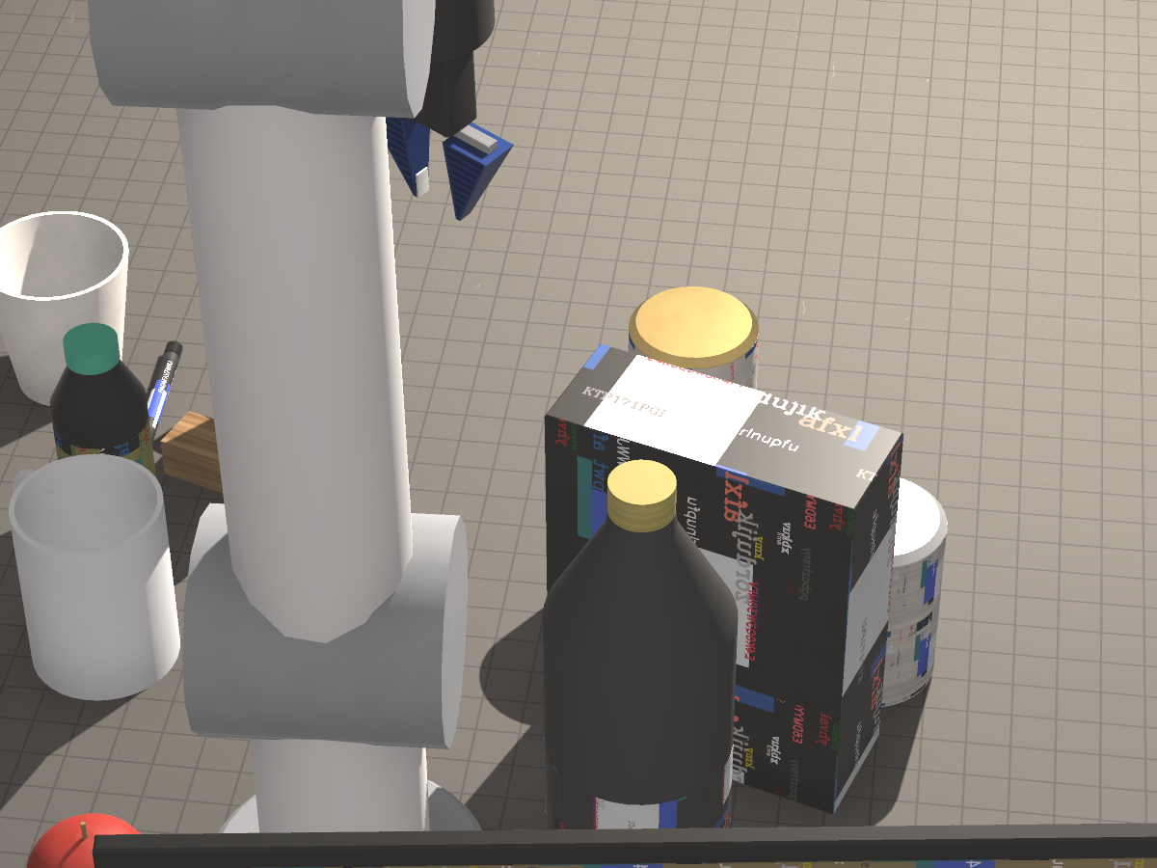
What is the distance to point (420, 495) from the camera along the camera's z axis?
181.9 centimetres

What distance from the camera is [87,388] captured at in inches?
67.31

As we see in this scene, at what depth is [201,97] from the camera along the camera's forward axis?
1.184m

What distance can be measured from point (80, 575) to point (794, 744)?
38.3 centimetres

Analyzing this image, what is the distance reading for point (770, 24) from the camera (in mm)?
2209

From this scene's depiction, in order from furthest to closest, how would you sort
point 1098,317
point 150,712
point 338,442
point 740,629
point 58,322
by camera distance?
point 1098,317
point 58,322
point 150,712
point 740,629
point 338,442

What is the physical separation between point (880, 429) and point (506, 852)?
22.05 inches

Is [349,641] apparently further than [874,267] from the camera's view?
No

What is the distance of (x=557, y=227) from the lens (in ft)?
6.635

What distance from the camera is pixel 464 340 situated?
6.335 feet

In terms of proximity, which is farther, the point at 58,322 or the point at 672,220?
the point at 672,220

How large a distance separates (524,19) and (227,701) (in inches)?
36.02

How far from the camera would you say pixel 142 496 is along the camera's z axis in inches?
66.40

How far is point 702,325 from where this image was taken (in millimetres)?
1763

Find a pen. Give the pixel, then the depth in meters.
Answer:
(163, 384), 1.883 meters

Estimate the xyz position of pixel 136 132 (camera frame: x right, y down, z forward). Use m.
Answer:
(-0.299, -0.204, 2.108)

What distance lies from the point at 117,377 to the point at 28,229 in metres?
0.203

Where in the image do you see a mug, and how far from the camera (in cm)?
[98, 594], 164.1 cm

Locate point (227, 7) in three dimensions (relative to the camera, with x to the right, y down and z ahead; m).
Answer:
(-0.130, -0.157, 1.148)
